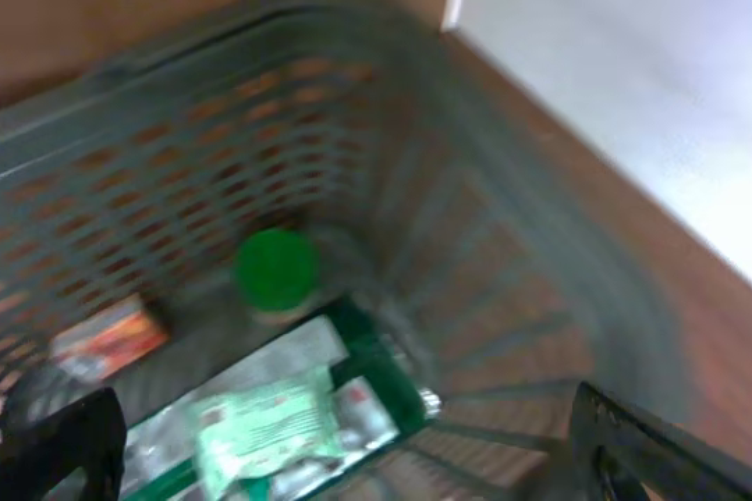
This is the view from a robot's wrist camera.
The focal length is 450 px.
viewer distance to the green round lid at x=276, y=259	39 centimetres
the green round lid at x=276, y=259 width across	7 centimetres
